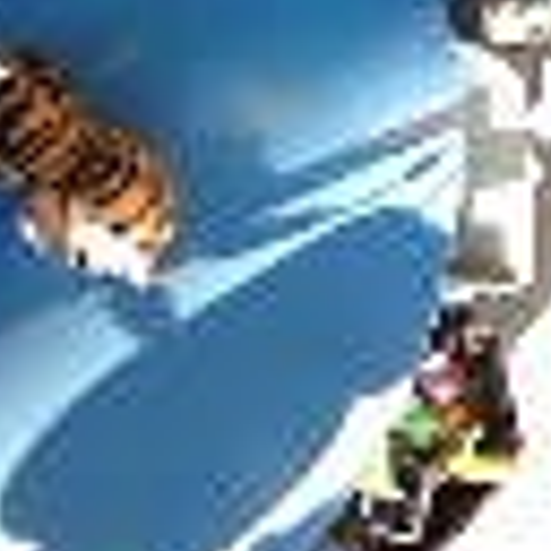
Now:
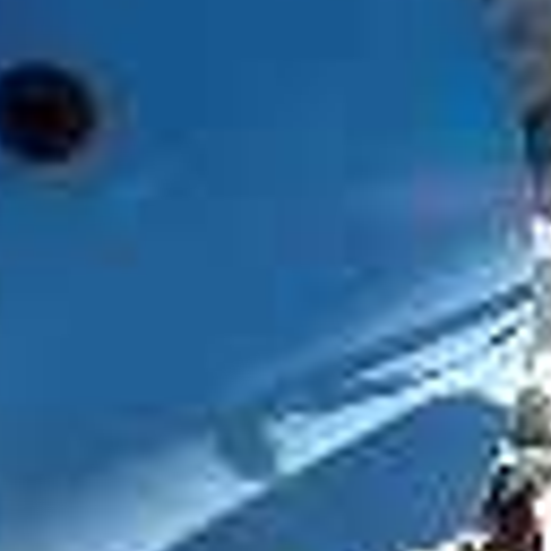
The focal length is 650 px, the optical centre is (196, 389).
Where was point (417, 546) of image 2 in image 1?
[364, 392]
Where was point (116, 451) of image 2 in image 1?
[12, 304]
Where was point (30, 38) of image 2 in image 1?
out of view
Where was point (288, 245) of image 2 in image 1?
[177, 67]
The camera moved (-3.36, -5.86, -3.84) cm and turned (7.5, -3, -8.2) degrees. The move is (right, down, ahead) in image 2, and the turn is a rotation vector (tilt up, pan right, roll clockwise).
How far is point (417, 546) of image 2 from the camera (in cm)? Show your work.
Same point in image 1: (364, 392)
Lens distortion: too large to triangulate
Depth ≈ 57.6 cm
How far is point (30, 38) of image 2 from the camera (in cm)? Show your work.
Same point in image 1: out of view, so can't triangulate
Depth ≈ 41.4 cm
